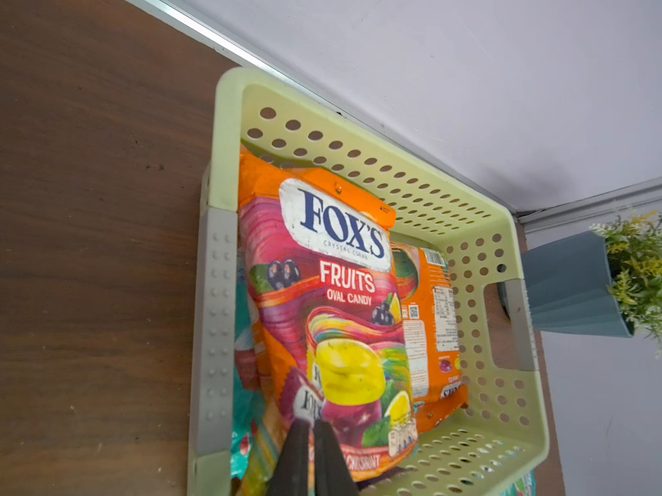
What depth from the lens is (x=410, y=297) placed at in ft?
0.873

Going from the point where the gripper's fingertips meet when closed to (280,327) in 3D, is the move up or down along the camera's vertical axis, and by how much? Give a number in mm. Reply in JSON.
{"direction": "up", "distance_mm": 23}

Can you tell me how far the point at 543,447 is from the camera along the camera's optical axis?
0.249m

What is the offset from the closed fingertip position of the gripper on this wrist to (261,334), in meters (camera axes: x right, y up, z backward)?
(-0.022, 0.020, -0.026)

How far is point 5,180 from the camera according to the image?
0.126 metres

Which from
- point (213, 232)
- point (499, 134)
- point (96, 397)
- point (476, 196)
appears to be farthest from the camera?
point (499, 134)

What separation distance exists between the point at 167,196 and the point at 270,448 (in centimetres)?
15.1

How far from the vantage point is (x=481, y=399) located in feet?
0.965

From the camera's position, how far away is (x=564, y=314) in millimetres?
409

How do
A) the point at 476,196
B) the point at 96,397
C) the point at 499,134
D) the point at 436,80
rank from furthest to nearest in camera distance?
the point at 499,134 → the point at 436,80 → the point at 476,196 → the point at 96,397

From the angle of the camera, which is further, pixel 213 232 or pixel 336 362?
pixel 336 362

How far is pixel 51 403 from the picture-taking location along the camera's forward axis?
11.7cm

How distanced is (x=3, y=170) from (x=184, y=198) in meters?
0.084

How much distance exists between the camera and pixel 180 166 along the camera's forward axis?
0.605 ft

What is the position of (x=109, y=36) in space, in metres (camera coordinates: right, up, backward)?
(-0.145, 0.129, -0.176)

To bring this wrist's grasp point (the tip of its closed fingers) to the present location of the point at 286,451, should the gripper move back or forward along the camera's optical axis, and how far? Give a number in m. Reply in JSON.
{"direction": "back", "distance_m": 0.019}

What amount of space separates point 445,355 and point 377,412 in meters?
0.166

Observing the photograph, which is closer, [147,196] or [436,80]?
[147,196]

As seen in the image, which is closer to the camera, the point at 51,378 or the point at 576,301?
the point at 51,378

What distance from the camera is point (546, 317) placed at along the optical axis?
16.87 inches

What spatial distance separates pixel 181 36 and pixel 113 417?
24.6 centimetres

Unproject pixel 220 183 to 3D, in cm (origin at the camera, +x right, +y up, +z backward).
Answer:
(-4.5, 2.4, -11.1)

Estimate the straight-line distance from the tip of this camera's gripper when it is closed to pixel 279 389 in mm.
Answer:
22

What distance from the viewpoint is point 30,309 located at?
0.394 feet

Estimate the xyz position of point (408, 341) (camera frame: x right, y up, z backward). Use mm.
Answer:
(68, -79, -253)

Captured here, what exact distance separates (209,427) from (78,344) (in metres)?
0.097

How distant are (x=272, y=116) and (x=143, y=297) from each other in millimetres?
121
